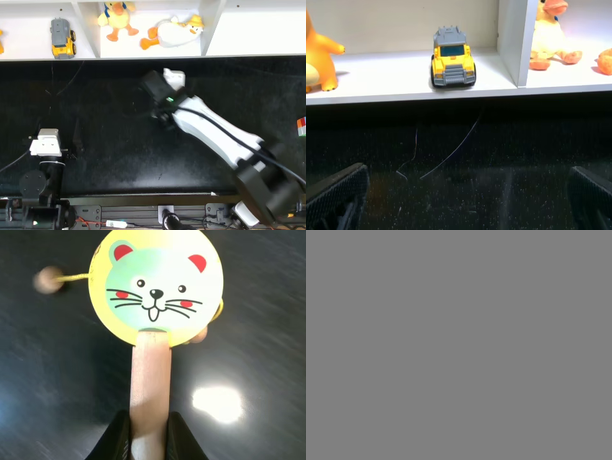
<question>Looking at this photo, what's the depth of point 253,260?</question>
<answer>Approx. 5.0 inches.</answer>
<question>I want to know how far point 80,317 is from the hand drum toy seen at 153,279.</question>
<answer>Approx. 2.3 inches.</answer>
<question>Which sits further from the lens, point 80,317 or point 160,409?</question>
<answer>Point 80,317.</answer>
<question>If I'm looking through this camera, how far away is the hand drum toy seen at 153,279?</question>
<answer>Approx. 3.3 inches.</answer>
<question>Given point 23,247 and point 132,403, return the one farther from the camera.</question>
<answer>Point 23,247.</answer>
<question>What's the z-distance of the wooden handle seen at 150,376 from the camera?</question>
<answer>Approx. 3.4 inches.</answer>
